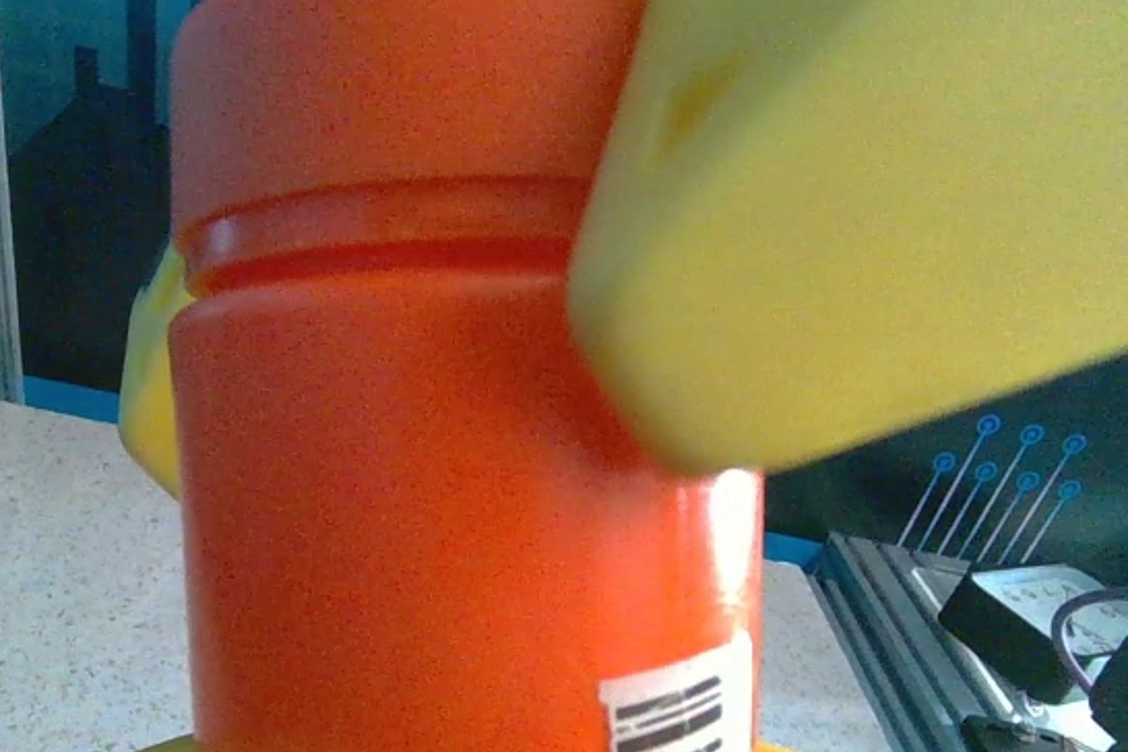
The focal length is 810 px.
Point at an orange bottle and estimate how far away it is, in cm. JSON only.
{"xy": [474, 627], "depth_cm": 5.0}
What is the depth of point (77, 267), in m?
0.634
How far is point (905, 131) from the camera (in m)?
0.036
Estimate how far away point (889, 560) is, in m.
0.675
